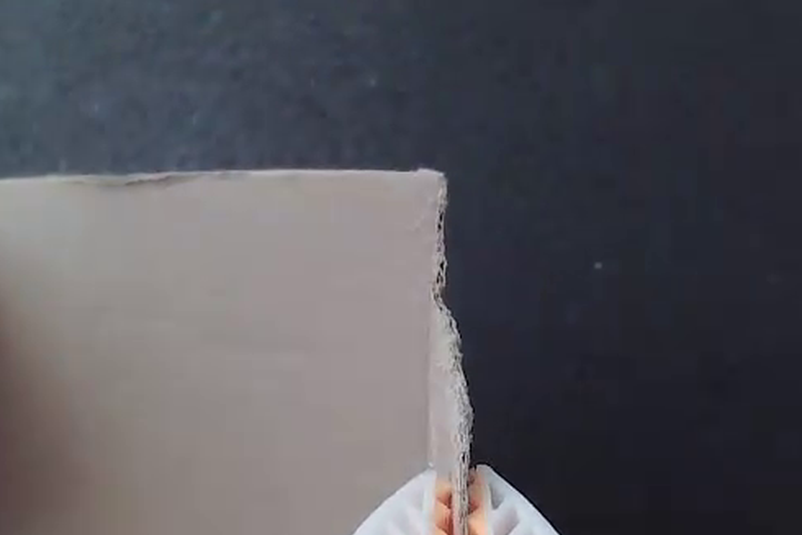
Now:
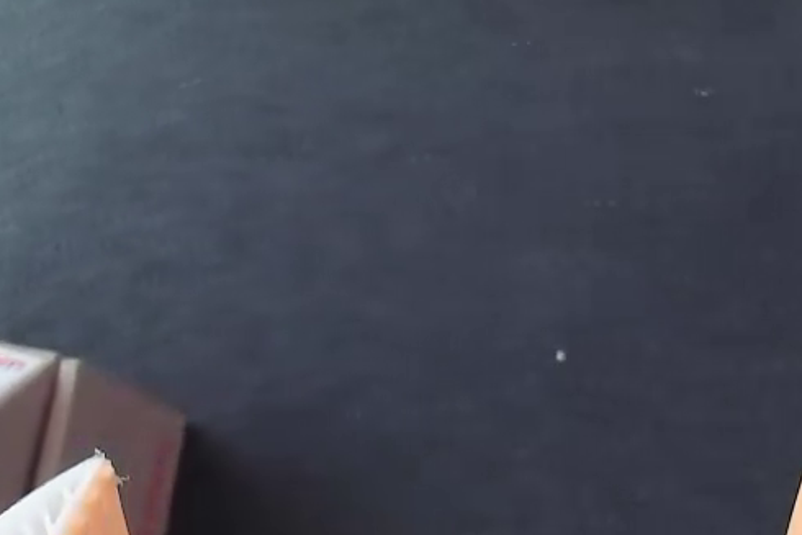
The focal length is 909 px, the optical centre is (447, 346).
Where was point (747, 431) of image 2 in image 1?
out of view
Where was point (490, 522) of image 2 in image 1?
out of view
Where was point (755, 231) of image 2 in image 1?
out of view
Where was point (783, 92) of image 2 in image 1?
out of view
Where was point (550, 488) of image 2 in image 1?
out of view
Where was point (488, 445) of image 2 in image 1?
out of view
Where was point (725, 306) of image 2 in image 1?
out of view
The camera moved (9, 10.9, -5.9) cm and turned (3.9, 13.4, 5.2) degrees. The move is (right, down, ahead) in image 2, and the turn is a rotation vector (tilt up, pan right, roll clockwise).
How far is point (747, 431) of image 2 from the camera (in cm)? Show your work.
In image 1: out of view, so can't triangulate
Depth by eye ≈ 29.9 cm
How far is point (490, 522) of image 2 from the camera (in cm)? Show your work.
In image 1: out of view, so can't triangulate
Depth by eye ≈ 30.0 cm
